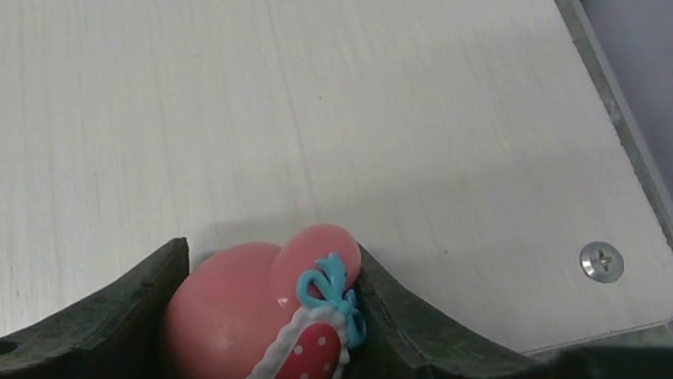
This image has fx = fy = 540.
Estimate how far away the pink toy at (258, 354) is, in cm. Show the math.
True size ≈ 3.7 cm
Endpoints: (161, 353), (349, 356)
Size in the image = sqrt((349 - 161)^2 + (356 - 353)^2) = 188 px
Depth = focal length * true size / size in the image = 540 * 3.7 / 188 = 10.6 cm
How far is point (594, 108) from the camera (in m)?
0.167
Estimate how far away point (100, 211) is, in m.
0.165
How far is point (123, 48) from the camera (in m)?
0.186
